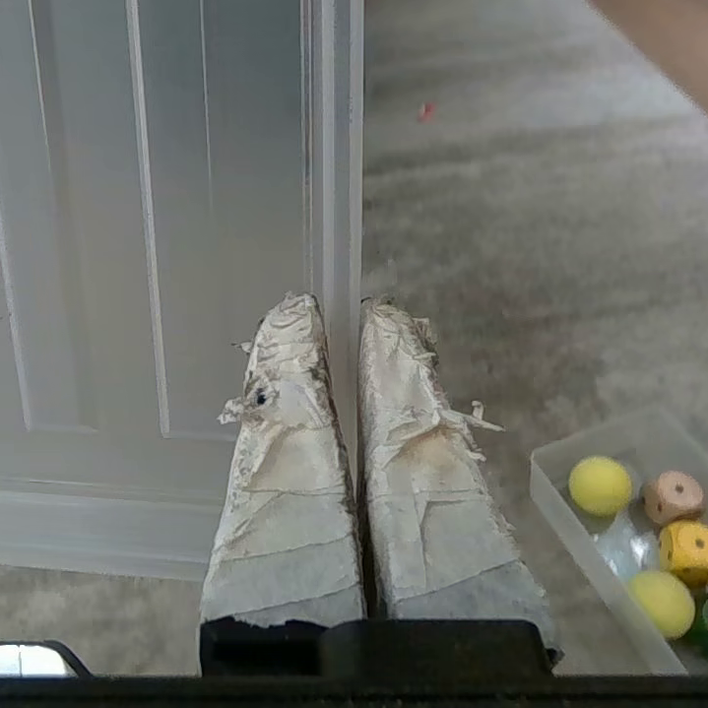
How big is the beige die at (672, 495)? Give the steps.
Physical size ≈ 5.1 cm
Opposite edges: (666, 472), (679, 519)
Apparent size = sqrt((679 - 666)^2 + (519 - 472)^2) = 49 px
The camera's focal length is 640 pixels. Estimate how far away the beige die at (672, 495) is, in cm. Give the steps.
Depth = focal length * physical size / apparent size = 640 * 5.1 / 49 = 66.6 cm
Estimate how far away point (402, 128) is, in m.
1.301
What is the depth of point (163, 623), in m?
0.715
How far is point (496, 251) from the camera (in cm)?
103.6
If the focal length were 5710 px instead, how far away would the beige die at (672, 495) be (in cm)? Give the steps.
Depth = focal length * physical size / apparent size = 5710 * 5.1 / 49 = 594.3 cm
